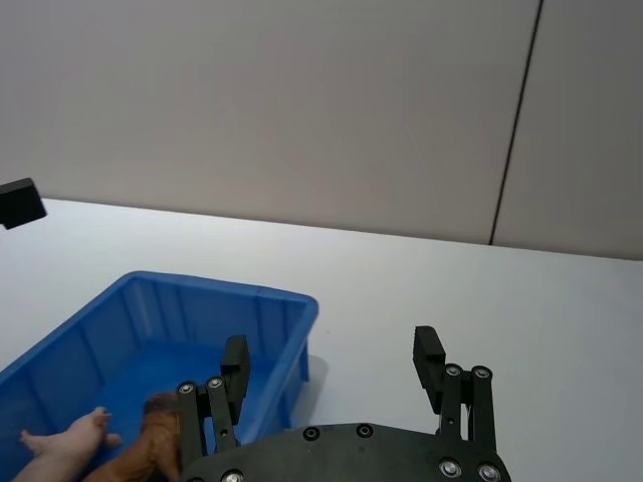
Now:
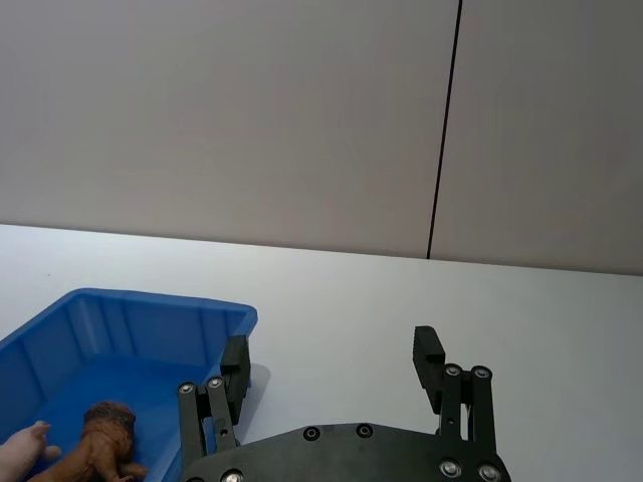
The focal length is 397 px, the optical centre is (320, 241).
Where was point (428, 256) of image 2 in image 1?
[491, 242]
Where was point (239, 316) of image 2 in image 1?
[299, 307]
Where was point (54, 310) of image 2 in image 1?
[110, 294]
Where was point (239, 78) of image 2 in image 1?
[293, 47]
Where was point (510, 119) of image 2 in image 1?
[601, 90]
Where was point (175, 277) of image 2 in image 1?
[225, 258]
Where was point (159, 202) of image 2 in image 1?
[207, 179]
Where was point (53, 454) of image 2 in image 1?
[115, 442]
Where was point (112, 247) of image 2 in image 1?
[161, 225]
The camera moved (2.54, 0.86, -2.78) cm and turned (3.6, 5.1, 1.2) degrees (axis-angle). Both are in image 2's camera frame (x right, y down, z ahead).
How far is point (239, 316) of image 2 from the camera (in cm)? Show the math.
Same point in image 1: (299, 307)
Lens distortion: small
Without the rotation = (299, 307) rotated by (-3.6, -5.1, -1.2) degrees = (264, 334)
Shift in x = 264 - 239 = 25 px
Pixels from centre = 264 - 320 = -56 px
Depth = (focal length * move right - pixels from centre * move ahead) / shift = (397 * 2.54 - (-56) * (-2.78)) / 25 = (1008.38 - 155.68) / 25 = 852.7 / 25 = 34.1 cm
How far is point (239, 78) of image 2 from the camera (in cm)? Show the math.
Same point in image 1: (293, 47)
Lens distortion: small
Without the rotation = (293, 47) rotated by (-3.6, -5.1, -1.2) degrees = (255, 76)
Shift in x = 255 - 239 = 16 px
Pixels from centre = 255 - 320 = -65 px
Depth = (focal length * move right - pixels from centre * move ahead) / shift = (397 * 2.54 - (-65) * (-2.78)) / 16 = (1008.38 - 180.7) / 16 = 827.68 / 16 = 51.7 cm
